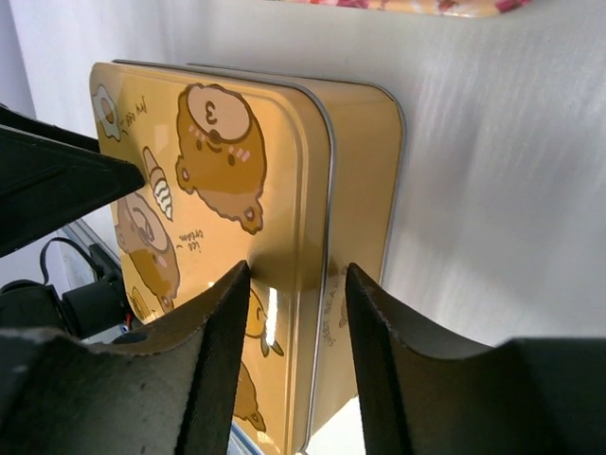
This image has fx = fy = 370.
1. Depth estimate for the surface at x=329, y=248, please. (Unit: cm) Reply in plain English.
The z-distance from the camera to the surface at x=329, y=248 is 13.7 centimetres.
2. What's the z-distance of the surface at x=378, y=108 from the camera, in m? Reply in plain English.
The surface at x=378, y=108 has a depth from the camera of 0.138 metres.
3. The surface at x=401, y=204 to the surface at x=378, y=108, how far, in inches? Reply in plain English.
The distance from the surface at x=401, y=204 to the surface at x=378, y=108 is 1.7 inches.
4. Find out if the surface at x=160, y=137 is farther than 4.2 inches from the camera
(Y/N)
Y
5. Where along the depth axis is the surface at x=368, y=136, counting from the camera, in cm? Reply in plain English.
The estimated depth of the surface at x=368, y=136 from the camera is 13.3 centimetres.
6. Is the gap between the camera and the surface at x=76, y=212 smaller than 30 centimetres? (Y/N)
Y
